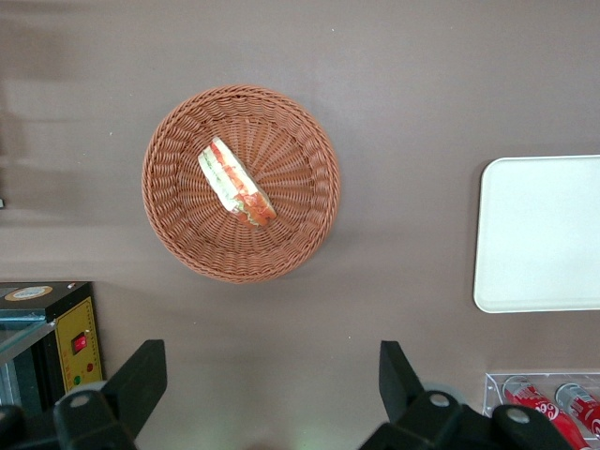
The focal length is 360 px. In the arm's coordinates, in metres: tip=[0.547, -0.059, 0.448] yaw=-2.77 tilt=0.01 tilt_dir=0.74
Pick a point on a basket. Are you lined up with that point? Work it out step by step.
Basket: at (282, 145)
Spot straight below the gripper: (296, 216)
Offset right in the image ≈ -0.021 m
Offset up in the image ≈ 0.112 m
Image right, in the arm's axes = (cos(yaw), sin(yaw)) = (cos(-2.77), sin(-2.77)) = (-0.932, -0.363)
Image up, in the arm's axes = (-sin(yaw), cos(yaw)) = (0.363, -0.932)
Move = offset right * image right + offset up * image up = -0.021 * (-0.932, -0.363) + 0.112 * (0.363, -0.932) = (0.060, -0.097) m
New position = tip + move = (0.547, -0.059) + (0.060, -0.097) = (0.607, -0.156) m
Length of the move = sqrt(0.060^2 + (-0.097)^2) = 0.114 m
Lined up (within 0.02 m)? 0.114 >= 0.02, so no
